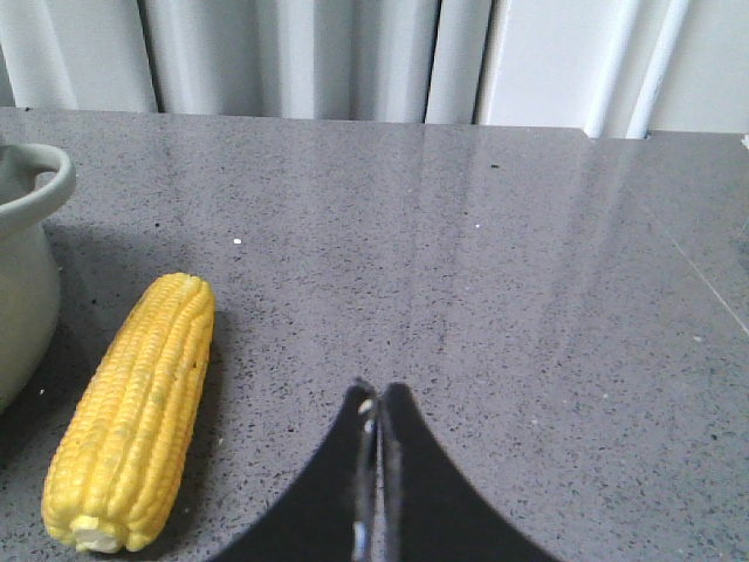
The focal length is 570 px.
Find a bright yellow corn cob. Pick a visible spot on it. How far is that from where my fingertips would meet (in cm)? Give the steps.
Where the fingertips would meet: at (382, 424), depth ≈ 11.7 cm
Bright yellow corn cob: at (115, 468), depth ≈ 22.3 cm
Forward = object depth - fingertip depth = 22.3 - 11.7 = 10.6 cm
Right of the fingertips ≈ -10.2 cm
Down from the fingertips ≈ 4.5 cm
Total distance = √(forward² + right² + down²) = √(10.6² + (-10.2)² + 4.5²) = 15.4 cm
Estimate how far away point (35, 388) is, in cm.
31.1
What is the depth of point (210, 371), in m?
0.328
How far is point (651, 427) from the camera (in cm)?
31.3
